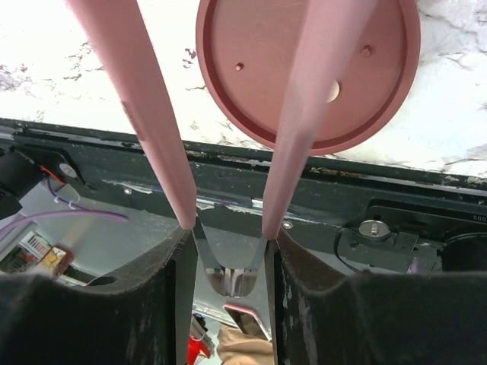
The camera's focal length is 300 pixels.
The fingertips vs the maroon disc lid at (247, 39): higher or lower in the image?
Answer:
lower
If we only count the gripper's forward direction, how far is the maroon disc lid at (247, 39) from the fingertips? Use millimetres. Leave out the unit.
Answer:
132
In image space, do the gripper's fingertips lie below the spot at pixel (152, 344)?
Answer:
nope
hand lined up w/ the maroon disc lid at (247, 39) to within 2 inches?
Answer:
yep
